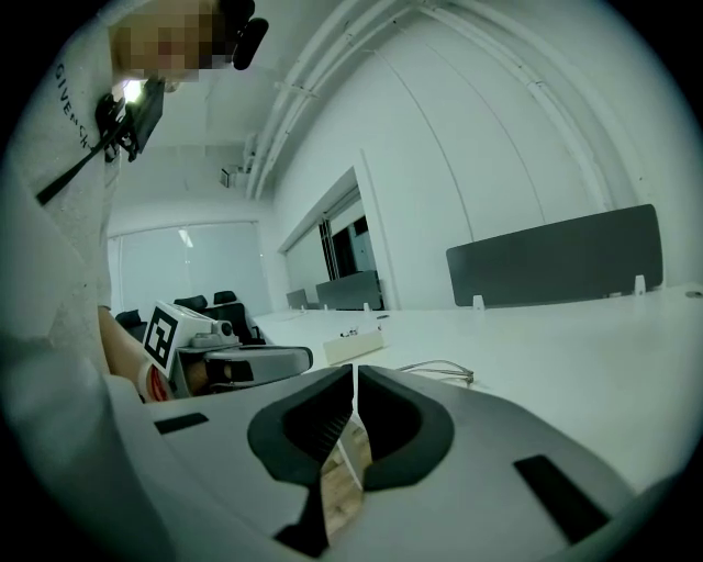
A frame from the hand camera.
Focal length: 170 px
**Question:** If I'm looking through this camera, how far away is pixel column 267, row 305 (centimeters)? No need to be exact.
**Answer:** 252

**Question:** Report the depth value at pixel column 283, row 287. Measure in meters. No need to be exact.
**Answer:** 2.71

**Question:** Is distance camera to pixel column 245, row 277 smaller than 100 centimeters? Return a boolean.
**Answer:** false

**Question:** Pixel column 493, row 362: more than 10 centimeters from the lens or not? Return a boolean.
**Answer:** true

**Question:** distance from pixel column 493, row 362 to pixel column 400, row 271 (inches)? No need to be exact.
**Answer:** 29

